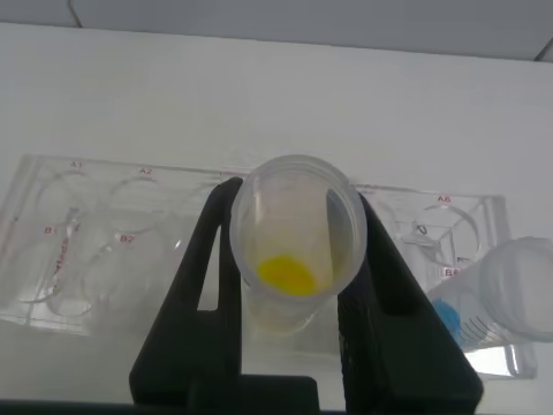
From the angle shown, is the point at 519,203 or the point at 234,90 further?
the point at 234,90

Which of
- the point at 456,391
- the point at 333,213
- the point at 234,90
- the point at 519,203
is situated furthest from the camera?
the point at 234,90

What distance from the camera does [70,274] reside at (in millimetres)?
229

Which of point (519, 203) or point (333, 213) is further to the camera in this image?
point (519, 203)

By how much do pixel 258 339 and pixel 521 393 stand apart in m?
0.148

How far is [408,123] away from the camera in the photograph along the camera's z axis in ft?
0.957

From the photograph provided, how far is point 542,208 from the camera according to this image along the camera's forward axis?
0.264 m

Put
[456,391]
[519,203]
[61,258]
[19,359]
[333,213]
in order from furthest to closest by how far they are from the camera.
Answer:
[519,203] → [61,258] → [19,359] → [333,213] → [456,391]

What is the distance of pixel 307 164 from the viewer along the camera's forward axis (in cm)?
10.6

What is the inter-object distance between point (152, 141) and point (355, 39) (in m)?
0.190

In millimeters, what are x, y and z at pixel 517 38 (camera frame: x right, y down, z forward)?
(194, -136, 312)

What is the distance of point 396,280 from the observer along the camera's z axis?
9.0 centimetres

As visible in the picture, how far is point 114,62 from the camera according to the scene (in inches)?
12.27

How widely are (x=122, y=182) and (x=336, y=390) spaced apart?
0.193 m

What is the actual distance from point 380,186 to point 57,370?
0.235 meters

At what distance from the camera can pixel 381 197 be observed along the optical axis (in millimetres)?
262

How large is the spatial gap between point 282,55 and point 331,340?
232 millimetres

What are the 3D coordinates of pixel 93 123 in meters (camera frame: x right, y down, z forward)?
(-0.142, -0.065, 0.283)

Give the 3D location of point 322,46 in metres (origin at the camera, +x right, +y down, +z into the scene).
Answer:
(0.039, -0.139, 0.327)

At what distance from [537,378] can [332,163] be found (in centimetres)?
17.6

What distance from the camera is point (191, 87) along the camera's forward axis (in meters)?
0.303

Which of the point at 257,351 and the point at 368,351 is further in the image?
the point at 257,351

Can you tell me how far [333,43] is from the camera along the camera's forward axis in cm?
32.7
